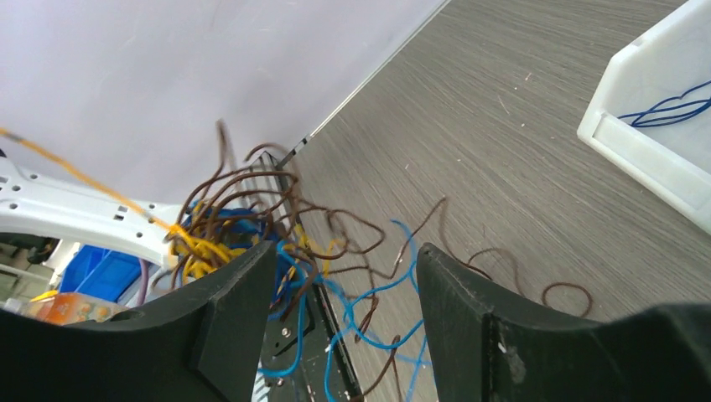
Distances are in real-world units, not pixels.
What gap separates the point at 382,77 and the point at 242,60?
23.9 centimetres

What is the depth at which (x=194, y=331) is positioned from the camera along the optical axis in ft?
0.238

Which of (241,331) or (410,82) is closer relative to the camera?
(241,331)

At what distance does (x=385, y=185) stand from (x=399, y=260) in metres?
0.110

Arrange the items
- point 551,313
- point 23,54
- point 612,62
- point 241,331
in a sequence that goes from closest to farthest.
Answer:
point 551,313
point 241,331
point 612,62
point 23,54

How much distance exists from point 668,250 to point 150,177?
73.9 cm

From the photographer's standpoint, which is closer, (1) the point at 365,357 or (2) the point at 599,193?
(2) the point at 599,193

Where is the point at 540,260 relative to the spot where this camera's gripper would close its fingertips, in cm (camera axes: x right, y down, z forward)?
(16.0, 2.8, 15.0)

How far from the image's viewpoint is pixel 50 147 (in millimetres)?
588

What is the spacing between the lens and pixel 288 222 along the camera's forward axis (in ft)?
1.830

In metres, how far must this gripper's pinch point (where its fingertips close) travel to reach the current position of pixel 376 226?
0.289

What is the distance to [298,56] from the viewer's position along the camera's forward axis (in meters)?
0.637

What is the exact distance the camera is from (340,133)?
58.5 cm

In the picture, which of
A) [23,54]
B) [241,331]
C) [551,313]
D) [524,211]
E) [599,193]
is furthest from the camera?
[23,54]

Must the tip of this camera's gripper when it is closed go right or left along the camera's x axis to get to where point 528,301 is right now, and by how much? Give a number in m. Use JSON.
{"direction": "right", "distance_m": 0.045}

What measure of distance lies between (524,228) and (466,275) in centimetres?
24.9

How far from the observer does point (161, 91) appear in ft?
1.955

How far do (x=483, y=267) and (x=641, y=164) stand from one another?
14.2 centimetres

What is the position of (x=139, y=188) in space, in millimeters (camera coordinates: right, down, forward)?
(-401, -32, 683)

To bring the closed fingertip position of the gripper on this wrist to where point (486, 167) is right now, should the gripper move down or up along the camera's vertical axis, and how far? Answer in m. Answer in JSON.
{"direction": "up", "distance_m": 0.057}

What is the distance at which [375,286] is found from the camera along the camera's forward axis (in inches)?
15.58

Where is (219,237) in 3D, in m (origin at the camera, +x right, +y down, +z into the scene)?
(-0.144, 0.035, 0.395)

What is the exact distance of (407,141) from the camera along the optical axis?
475 millimetres

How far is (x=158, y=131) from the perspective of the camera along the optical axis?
2.074 ft

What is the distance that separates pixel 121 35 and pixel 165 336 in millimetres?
627

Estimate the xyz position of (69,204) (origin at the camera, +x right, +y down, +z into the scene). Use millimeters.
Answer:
(-278, -1, 353)

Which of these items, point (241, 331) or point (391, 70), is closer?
point (241, 331)
